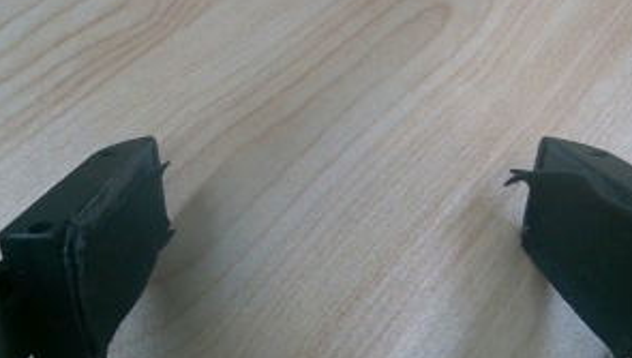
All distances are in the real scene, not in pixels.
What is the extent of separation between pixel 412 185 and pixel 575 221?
0.036 metres

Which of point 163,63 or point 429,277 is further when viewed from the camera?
point 163,63

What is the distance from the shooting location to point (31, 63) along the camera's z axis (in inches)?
4.73

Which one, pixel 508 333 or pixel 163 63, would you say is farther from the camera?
pixel 163 63

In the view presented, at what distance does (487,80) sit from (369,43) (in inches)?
1.26

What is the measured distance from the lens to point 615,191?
0.237 feet

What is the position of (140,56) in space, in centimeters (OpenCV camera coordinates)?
(-4.6, -3.2, 12.1)

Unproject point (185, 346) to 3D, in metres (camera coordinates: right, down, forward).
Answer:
(-0.026, 0.034, 0.093)

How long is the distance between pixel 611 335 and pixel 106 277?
0.080m

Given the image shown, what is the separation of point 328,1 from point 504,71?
0.167ft

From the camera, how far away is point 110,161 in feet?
0.270

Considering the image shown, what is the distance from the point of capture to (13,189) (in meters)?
0.107

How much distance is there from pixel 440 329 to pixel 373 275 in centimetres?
1.7

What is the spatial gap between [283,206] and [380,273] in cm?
2.6

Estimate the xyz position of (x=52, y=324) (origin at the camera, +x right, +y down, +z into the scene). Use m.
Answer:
(-0.037, 0.021, 0.065)

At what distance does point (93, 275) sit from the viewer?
0.221 feet

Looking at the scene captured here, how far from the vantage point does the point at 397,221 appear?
104mm

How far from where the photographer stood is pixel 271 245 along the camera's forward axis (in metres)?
0.101

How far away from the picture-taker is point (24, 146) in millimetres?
111

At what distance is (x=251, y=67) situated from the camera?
120 millimetres
